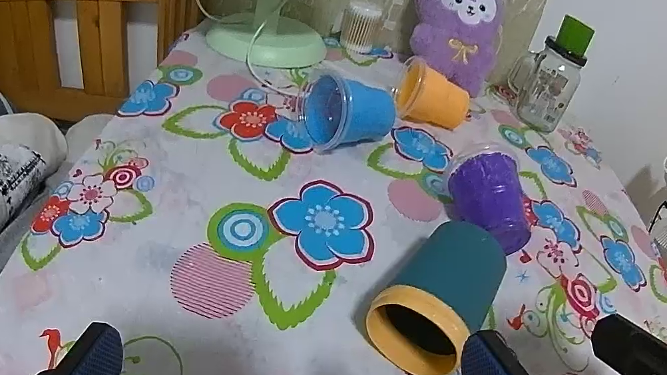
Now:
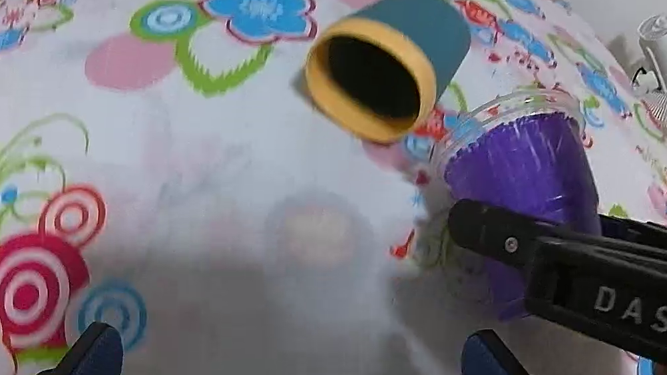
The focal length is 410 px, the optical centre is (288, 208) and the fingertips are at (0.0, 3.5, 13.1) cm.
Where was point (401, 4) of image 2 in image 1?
[444, 254]
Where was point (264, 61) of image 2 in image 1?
[329, 290]
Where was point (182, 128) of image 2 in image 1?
[261, 363]
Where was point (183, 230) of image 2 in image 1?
out of view
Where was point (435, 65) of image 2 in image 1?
[468, 324]
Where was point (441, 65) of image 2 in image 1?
[477, 321]
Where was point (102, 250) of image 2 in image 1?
out of view
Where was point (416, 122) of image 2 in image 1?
[451, 370]
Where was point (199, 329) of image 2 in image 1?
out of view
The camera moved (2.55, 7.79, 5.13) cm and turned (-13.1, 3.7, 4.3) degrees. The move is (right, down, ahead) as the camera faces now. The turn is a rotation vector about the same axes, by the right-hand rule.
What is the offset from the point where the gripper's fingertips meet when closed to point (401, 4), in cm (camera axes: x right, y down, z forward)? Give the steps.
Same point in image 1: (444, 254)
Lens distortion: too large to triangulate
Depth ≈ 19.9 cm
Right of the camera ≈ 6.2 cm
Down from the camera ≈ -11.2 cm
Offset = (right, down, depth) - fingertips = (6.2, -11.2, 19.9) - (0.0, 3.5, 13.1) = (6.2, -14.7, 6.8) cm
Is that point where the fingertips would close? no
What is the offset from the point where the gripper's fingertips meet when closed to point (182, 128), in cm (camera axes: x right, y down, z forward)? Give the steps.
Same point in image 1: (261, 363)
Lens distortion: too large to triangulate
Depth ≈ 19.3 cm
Right of the camera ≈ -5.2 cm
Down from the camera ≈ -3.9 cm
Offset = (right, down, depth) - fingertips = (-5.2, -3.9, 19.3) - (0.0, 3.5, 13.1) = (-5.2, -7.4, 6.2) cm
Is that point where the fingertips would close? no
